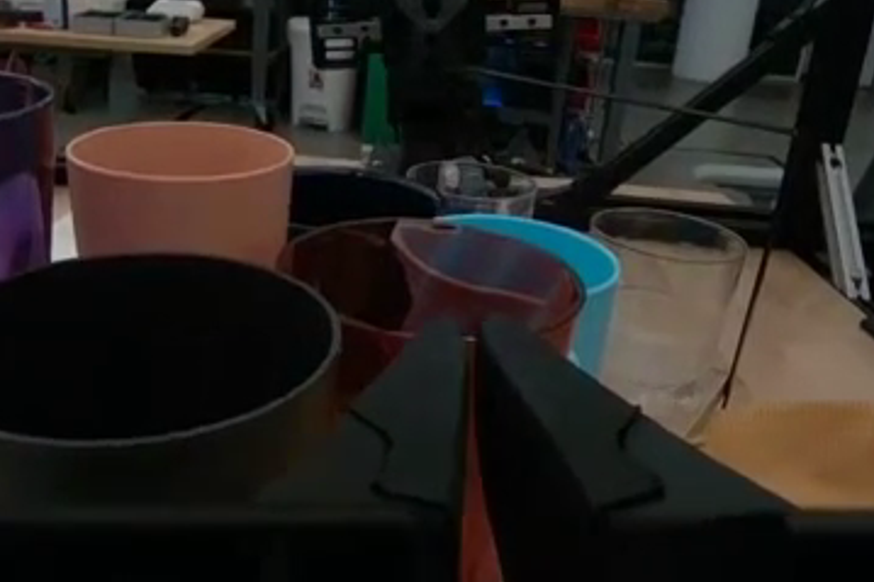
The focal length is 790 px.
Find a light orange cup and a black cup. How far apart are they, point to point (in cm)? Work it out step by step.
Light orange cup: at (178, 186), depth ≈ 24.5 cm
Black cup: at (120, 383), depth ≈ 18.5 cm
Gap across the image ≈ 4.9 cm
Depth gap = 24.5 − 18.5 = 6.0 cm
Total distance = √(gap across the image² + depth gap²) = √(4.9² + 6.0²) = 7.7 cm
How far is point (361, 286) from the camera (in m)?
0.268
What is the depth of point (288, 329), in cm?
17.6
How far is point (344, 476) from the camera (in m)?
0.062
